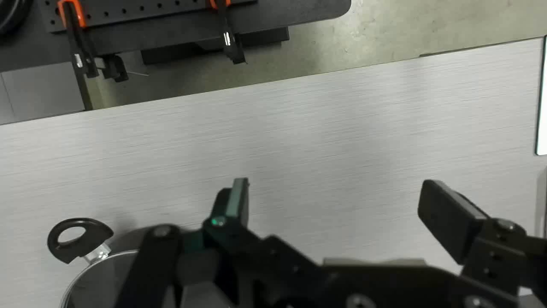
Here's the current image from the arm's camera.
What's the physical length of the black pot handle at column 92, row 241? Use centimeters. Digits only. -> 8.0
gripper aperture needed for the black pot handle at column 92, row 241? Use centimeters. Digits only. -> 5.7
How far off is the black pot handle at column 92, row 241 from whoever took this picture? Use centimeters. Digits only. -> 43.5
